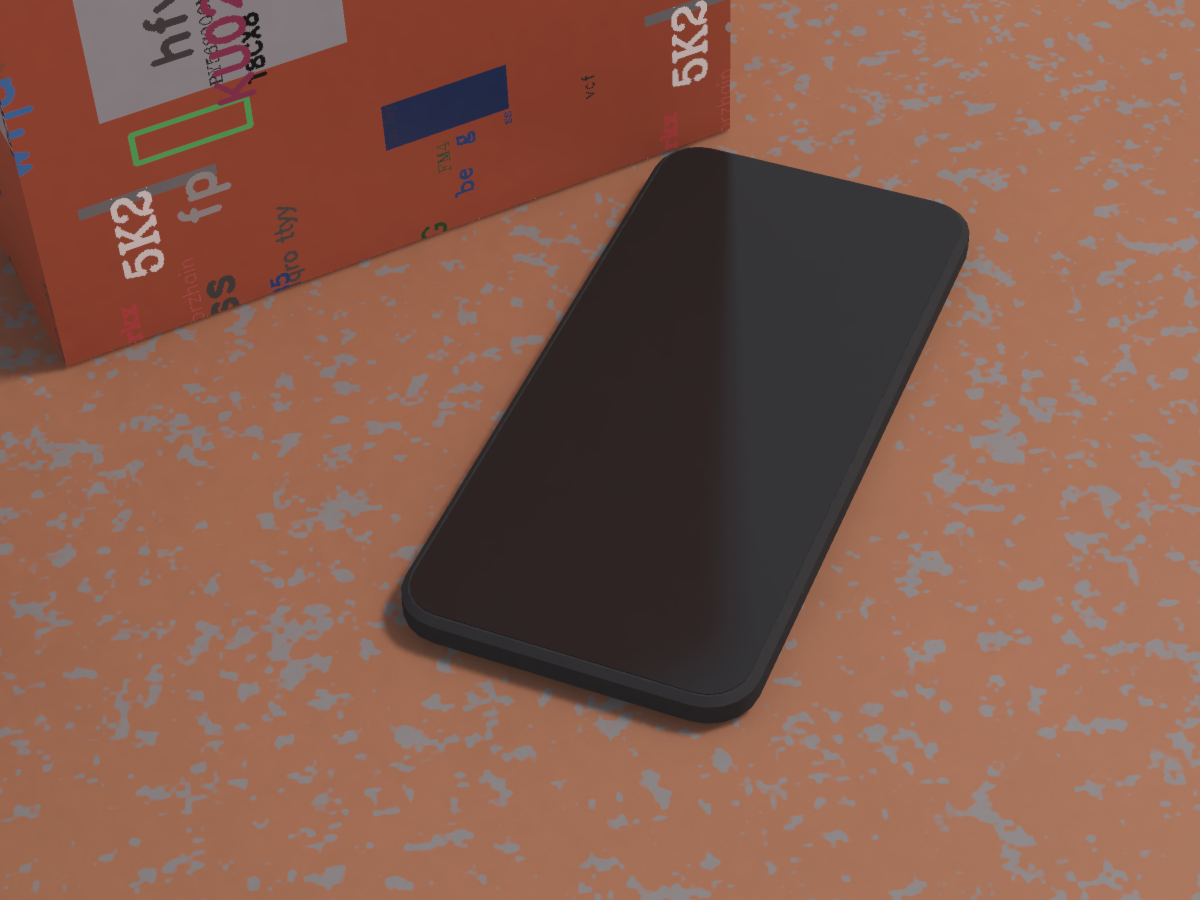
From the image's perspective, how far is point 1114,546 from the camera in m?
0.546

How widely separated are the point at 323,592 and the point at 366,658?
0.020 meters

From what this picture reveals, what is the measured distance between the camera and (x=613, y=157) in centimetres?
63.0

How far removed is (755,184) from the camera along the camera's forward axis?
61.7 centimetres

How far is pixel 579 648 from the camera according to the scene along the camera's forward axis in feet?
1.708

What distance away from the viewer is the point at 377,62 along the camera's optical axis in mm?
578

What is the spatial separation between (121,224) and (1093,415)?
0.215 metres

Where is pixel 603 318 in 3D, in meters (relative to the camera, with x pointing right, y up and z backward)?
(0.001, 0.029, -0.587)

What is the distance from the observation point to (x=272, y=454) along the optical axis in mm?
572

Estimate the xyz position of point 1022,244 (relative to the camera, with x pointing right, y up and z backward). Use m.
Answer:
(0.098, 0.048, -0.611)

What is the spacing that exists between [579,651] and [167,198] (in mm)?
142

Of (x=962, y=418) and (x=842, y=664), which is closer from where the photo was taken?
(x=842, y=664)

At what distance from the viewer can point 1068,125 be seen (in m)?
0.641

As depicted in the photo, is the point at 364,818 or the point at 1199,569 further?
the point at 1199,569

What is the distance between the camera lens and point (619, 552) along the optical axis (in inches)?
21.18

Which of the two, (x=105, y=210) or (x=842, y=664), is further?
(x=105, y=210)

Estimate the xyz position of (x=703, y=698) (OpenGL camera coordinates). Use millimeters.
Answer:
(20, -48, -511)

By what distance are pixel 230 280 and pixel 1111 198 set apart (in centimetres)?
20.7

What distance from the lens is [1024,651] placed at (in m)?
0.527

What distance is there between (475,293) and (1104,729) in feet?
0.596

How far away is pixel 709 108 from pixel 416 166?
0.255 feet
